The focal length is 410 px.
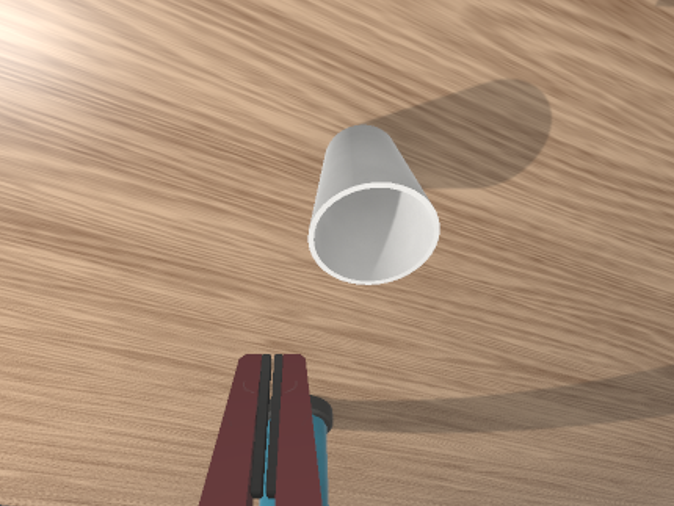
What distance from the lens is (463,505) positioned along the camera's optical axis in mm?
761

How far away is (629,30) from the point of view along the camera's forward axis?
24.3 centimetres

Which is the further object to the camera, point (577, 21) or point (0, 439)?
point (0, 439)

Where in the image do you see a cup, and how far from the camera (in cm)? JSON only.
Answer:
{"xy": [370, 218], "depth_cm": 27.6}

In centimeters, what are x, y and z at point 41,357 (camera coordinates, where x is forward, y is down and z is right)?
(42.1, 11.2, -31.4)

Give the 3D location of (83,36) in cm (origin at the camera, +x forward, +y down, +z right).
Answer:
(22.9, -12.0, -14.0)

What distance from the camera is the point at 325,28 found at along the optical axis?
233 millimetres

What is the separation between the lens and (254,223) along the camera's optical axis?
1.042ft

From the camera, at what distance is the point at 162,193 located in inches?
11.67

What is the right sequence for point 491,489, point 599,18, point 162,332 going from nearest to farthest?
point 599,18, point 162,332, point 491,489

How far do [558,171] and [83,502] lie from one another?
0.893 m

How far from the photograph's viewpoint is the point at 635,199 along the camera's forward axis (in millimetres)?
319

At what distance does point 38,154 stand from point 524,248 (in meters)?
0.366

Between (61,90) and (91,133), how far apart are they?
0.029 meters

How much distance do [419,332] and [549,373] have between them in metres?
0.175

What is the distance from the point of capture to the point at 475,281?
369 millimetres

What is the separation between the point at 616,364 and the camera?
46.3 cm
